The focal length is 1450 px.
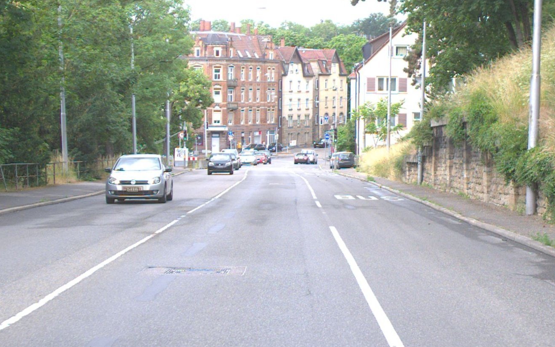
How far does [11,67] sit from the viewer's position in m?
44.6

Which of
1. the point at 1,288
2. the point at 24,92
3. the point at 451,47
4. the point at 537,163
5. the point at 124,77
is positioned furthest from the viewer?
the point at 124,77

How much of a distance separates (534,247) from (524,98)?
14.5 m

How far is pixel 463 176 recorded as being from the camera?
167ft

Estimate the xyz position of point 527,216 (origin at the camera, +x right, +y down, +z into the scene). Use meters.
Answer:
(5.66, 0.96, 32.87)

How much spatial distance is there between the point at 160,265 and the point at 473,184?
3023cm

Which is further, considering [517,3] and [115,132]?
[115,132]

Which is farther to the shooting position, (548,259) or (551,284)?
(548,259)

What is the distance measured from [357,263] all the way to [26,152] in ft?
106

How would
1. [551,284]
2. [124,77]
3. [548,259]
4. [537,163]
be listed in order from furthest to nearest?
[124,77] → [537,163] → [548,259] → [551,284]

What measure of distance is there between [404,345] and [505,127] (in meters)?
27.5

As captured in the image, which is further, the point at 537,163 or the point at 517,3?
the point at 517,3

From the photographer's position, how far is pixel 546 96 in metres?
32.5

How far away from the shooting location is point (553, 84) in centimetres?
3694

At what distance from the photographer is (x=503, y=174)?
40579mm

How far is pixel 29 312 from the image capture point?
43.5 ft

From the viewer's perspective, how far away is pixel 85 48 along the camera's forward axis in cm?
6576

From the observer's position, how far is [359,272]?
59.1 feet

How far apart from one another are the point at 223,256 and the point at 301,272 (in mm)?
2913

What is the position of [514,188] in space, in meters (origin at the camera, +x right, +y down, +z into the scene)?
(6.28, 0.39, 38.48)

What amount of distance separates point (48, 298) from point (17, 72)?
32.4 metres

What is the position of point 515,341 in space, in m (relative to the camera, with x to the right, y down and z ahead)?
(1.92, 1.35, 11.75)

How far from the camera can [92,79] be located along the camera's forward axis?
65.5 meters
